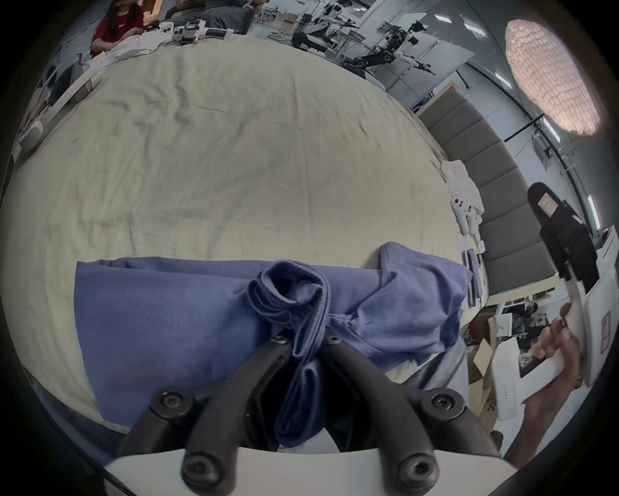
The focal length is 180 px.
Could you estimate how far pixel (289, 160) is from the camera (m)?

0.208

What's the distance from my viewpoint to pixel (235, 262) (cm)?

14.2

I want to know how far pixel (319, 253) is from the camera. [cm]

18.5

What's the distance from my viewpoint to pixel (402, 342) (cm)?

15.5

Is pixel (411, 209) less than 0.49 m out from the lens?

yes

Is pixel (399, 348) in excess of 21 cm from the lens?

no

